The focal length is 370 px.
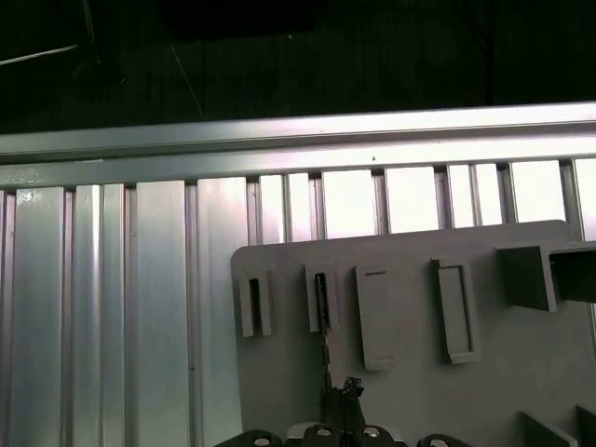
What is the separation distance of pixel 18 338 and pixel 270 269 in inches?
6.35

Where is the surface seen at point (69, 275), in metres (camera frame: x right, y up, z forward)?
(-0.142, -0.029, 0.226)

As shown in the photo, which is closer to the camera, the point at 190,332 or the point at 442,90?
the point at 190,332

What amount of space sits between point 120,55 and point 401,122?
3.674 ft

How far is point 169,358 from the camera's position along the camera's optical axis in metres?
0.224

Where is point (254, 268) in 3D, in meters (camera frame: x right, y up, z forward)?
(-0.024, -0.023, 0.208)

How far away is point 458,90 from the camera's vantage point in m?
1.062

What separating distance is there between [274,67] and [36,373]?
3.358ft

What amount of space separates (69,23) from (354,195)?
4.123 ft

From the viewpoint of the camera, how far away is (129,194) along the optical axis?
23.1cm

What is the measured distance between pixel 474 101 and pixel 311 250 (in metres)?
1.046

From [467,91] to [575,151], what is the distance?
3.116 ft

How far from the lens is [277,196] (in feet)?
0.762

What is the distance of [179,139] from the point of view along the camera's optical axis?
0.758 ft

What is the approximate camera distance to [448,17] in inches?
42.94

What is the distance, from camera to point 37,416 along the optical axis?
0.221 meters

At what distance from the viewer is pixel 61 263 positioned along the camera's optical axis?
226 millimetres

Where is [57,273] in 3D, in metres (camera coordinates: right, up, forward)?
(-0.149, -0.028, 0.226)

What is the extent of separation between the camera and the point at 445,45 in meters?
1.080

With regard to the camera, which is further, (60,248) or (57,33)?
(57,33)

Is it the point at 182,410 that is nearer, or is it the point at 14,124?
the point at 182,410
